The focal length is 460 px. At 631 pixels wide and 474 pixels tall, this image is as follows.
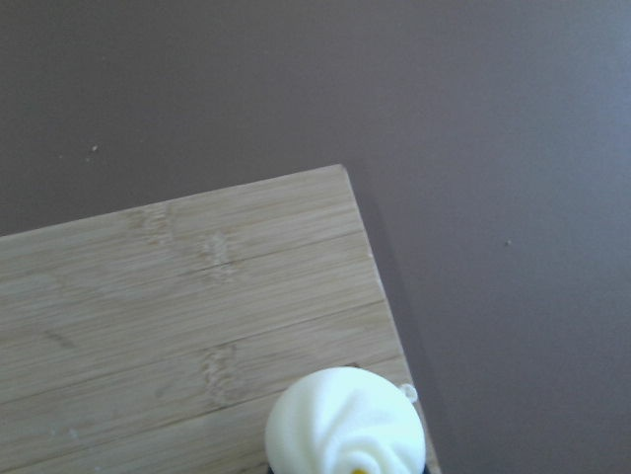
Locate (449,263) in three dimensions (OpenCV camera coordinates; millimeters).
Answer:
(62, 11, 213)

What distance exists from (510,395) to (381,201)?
0.102 m

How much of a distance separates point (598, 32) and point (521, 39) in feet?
0.173

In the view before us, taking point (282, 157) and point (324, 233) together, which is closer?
point (324, 233)

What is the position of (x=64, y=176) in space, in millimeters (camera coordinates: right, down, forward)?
(-116, -29, 212)

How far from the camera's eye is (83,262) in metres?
0.187

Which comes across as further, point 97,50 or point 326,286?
point 97,50

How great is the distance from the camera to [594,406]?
20.1cm

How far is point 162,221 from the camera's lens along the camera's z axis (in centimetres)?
19.7

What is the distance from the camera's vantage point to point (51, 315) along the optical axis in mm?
177

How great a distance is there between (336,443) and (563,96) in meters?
0.236

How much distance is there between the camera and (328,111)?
0.238 m

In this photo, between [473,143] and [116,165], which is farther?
[473,143]

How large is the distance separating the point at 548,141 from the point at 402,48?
0.310 feet

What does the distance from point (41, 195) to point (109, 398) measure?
0.326 feet

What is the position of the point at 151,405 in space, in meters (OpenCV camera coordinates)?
(-0.060, 0.061, 0.168)

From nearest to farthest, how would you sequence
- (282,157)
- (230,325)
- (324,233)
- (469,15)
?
(230,325), (324,233), (282,157), (469,15)

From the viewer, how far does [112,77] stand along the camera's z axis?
23.7 centimetres

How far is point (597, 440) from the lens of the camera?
19.6 centimetres

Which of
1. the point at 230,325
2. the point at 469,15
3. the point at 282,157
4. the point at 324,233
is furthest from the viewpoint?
the point at 469,15

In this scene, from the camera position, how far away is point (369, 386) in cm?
12.6

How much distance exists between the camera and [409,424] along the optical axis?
12.3 cm

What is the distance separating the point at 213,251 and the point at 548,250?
0.520 ft
